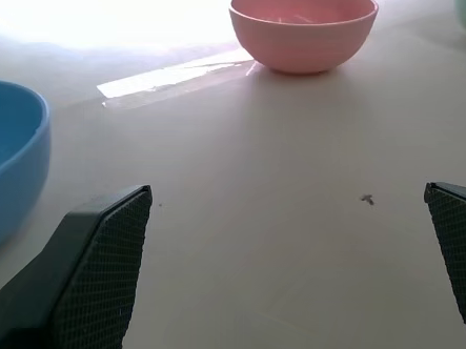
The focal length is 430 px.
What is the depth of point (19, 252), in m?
0.21
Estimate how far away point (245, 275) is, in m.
0.20
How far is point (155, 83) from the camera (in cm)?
38.0
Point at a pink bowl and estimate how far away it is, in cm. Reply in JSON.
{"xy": [274, 27], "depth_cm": 32.8}
